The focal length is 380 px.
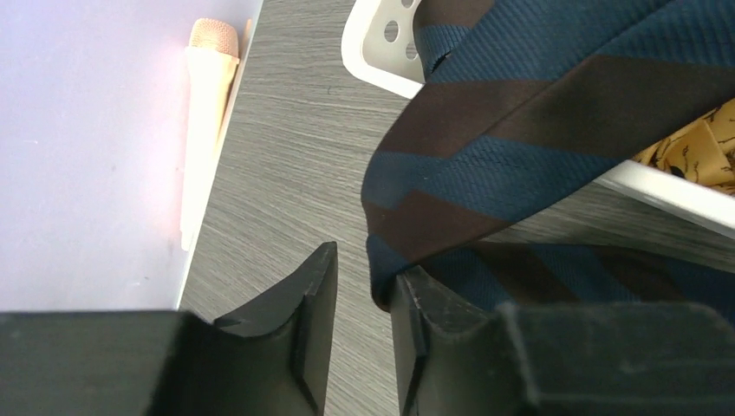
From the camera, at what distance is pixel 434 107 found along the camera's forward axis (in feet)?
0.346

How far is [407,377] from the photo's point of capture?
0.274 ft

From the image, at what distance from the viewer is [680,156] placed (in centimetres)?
11.7

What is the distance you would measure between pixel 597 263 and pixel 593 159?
80mm

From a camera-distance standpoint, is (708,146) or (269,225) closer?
(708,146)

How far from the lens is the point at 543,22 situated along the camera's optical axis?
3.39 inches

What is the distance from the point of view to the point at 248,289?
29.1 centimetres

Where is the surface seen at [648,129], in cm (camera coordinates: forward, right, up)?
(8.0, 6.0, 1.7)

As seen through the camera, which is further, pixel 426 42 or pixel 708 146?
pixel 426 42

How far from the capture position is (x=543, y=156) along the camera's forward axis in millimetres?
90

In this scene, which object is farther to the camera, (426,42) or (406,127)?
(426,42)

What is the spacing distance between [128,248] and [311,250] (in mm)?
237

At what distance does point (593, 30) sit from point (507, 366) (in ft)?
0.261

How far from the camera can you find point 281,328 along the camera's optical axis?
0.068 m

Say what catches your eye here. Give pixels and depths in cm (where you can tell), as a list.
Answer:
- navy-and-brown striped tie (537,129)
- smooth white plastic basket (380,61)
- desk (286,174): 28.3 cm

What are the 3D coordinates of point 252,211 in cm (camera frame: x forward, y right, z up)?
(30.1, -9.2, -0.2)

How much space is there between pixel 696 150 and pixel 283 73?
0.269 meters

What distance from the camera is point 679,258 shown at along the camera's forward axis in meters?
0.142
